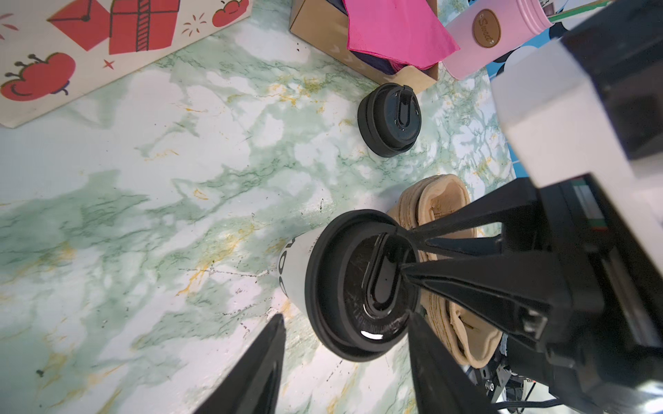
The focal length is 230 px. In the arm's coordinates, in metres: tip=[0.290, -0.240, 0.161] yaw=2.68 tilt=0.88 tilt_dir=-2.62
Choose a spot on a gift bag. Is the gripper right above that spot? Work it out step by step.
Gift bag: at (72, 45)
Going straight down, the gripper lands at: (304, 307)
Gap right in the image ≈ -0.127 m
Gap up in the image ≈ 0.140 m
Image right, in the arm's axes = (cos(yaw), sin(yaw)) = (cos(2.68), sin(2.68)) = (-0.895, 0.445)
Image up, in the arm's axes = (-sin(yaw), cos(yaw)) = (-0.445, -0.895)
Move = gap right × image right + gap up × image up = -0.127 × (-0.895, 0.445) + 0.140 × (-0.445, -0.895) = (0.051, -0.182) m
Goal = tip + move = (0.290, -0.240) + (0.051, -0.182) = (0.341, -0.422) m
Length of the move = √(0.051² + (-0.182)²) = 0.189 m
Lined up (within 0.02 m)? 0.189 ≥ 0.02, so no
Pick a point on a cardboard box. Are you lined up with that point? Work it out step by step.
Cardboard box: at (318, 23)
Going straight down, the gripper lands at: (304, 307)
Gap right in the image ≈ 0.039 m
Gap up in the image ≈ 0.258 m
Image right, in the arm's axes = (cos(yaw), sin(yaw)) = (cos(2.68), sin(2.68)) = (-0.895, 0.445)
Image up, in the arm's axes = (-sin(yaw), cos(yaw)) = (-0.445, -0.895)
Move = gap right × image right + gap up × image up = 0.039 × (-0.895, 0.445) + 0.258 × (-0.445, -0.895) = (-0.150, -0.214) m
Goal = tip + move = (0.290, -0.240) + (-0.150, -0.214) = (0.140, -0.454) m
Length of the move = √((-0.150)² + (-0.214)²) = 0.261 m
Lined up (within 0.02 m)? 0.261 ≥ 0.02, so no
